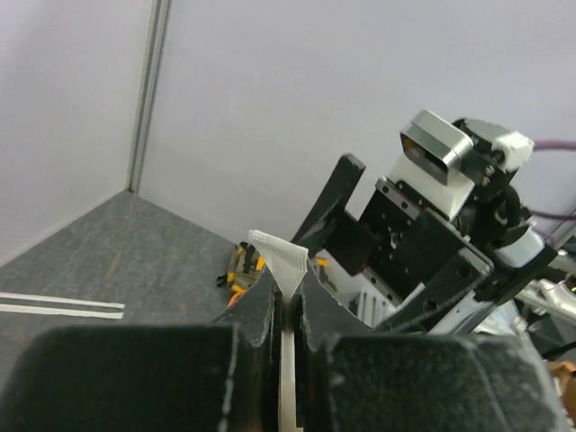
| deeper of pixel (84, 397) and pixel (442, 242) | Pixel (442, 242) |
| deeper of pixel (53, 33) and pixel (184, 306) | Pixel (184, 306) |
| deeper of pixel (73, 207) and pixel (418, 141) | Pixel (73, 207) |
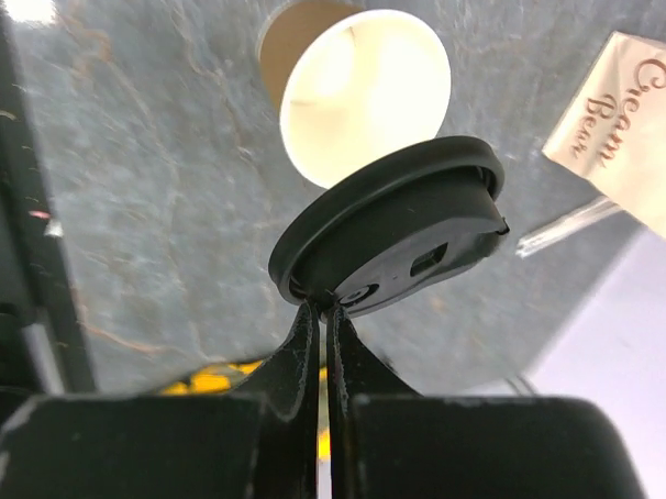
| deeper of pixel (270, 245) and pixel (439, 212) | Pixel (270, 245) |
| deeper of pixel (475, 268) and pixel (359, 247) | Pixel (475, 268) |
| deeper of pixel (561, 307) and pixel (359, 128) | Pixel (561, 307) |
